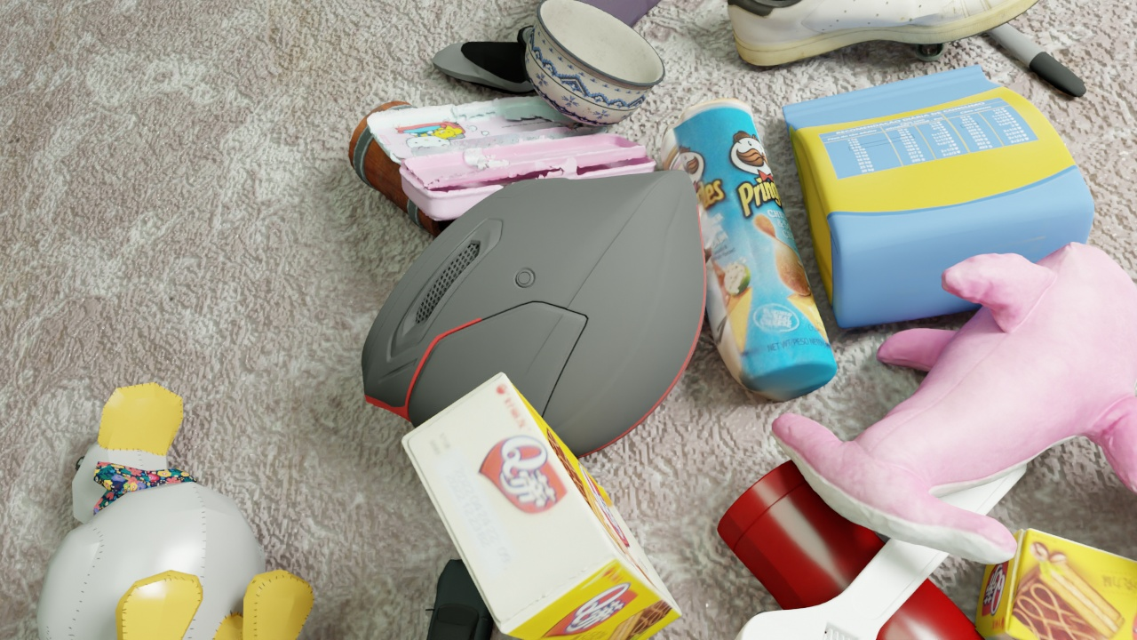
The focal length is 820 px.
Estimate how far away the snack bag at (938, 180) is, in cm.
58.8
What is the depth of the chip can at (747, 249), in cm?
60.4
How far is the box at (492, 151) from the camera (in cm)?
66.2
